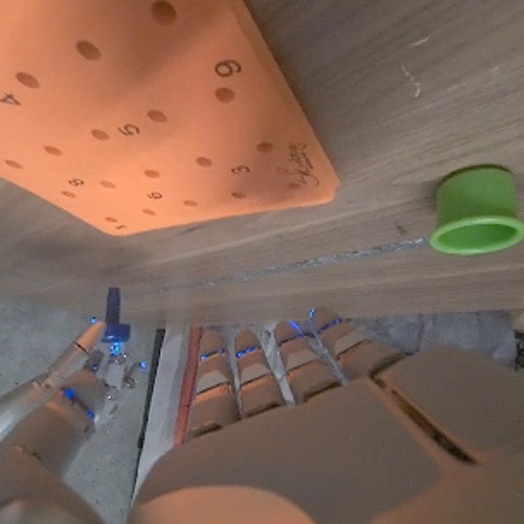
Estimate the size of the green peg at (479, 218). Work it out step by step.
Real size: about 4.9 cm
Edges: (479, 166), (479, 254)
Size in the image = 254 - 166 = 88 px
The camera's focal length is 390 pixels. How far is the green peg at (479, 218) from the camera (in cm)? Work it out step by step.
Depth = focal length * real size / size in the image = 390 * 4.9 / 88 = 21.7 cm
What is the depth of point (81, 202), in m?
0.28
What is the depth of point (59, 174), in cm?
24.7
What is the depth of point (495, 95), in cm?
16.7
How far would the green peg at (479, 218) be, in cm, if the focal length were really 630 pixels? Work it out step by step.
Depth = focal length * real size / size in the image = 630 * 4.9 / 88 = 35.1 cm
